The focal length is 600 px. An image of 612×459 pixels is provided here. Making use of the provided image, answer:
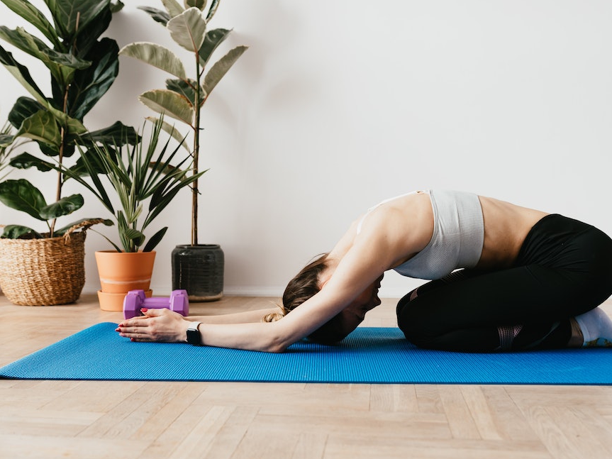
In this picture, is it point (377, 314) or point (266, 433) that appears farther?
point (377, 314)

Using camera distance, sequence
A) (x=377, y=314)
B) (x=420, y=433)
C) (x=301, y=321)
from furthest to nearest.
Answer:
(x=377, y=314), (x=301, y=321), (x=420, y=433)

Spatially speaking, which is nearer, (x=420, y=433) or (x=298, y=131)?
(x=420, y=433)

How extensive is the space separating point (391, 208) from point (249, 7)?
2.32 meters

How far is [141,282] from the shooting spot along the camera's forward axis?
3113 mm

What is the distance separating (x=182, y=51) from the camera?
3.61m

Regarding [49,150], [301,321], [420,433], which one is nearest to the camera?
[420,433]

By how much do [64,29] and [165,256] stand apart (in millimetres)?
1398

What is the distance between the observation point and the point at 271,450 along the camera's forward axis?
1.08 meters

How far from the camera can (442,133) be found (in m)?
3.50

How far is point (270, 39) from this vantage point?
3.58 meters

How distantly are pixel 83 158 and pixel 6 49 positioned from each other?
146cm

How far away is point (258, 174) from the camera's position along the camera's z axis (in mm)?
3613

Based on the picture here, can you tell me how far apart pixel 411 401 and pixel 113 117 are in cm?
293

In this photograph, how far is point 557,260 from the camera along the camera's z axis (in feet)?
5.88

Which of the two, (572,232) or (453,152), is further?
(453,152)

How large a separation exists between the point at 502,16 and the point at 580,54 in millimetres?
496

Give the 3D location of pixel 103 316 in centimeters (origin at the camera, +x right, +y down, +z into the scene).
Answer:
(-94, 40, 277)

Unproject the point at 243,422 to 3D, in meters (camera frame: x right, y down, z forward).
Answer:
(-0.13, 0.40, 1.23)

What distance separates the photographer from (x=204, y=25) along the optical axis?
3.15m

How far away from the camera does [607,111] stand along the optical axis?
3.43m

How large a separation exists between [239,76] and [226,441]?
9.24 feet

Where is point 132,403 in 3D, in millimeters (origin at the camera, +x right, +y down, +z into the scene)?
(-395, 395, 1366)
